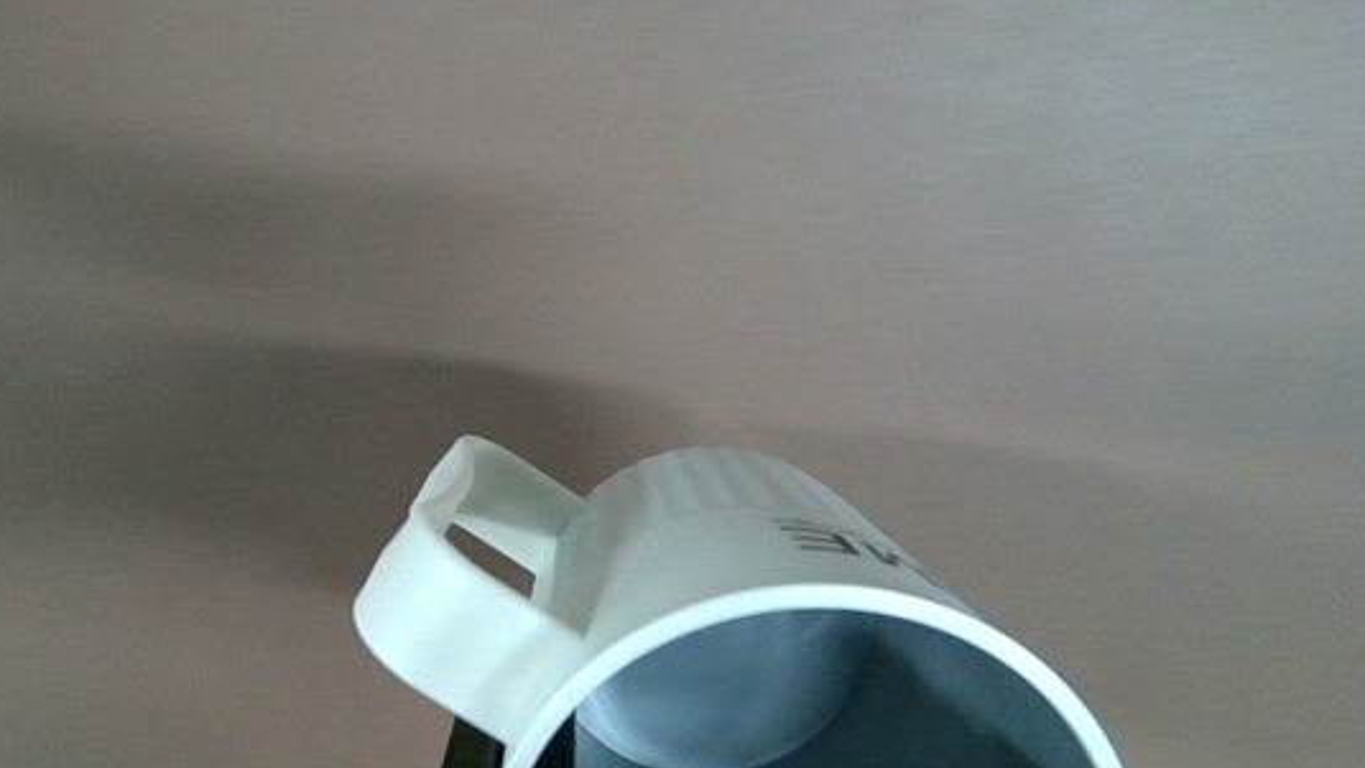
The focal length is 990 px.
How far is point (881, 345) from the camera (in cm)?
29.9
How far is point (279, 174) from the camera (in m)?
0.30
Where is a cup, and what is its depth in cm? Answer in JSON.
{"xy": [761, 664], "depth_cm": 19.4}
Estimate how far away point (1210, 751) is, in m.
0.32
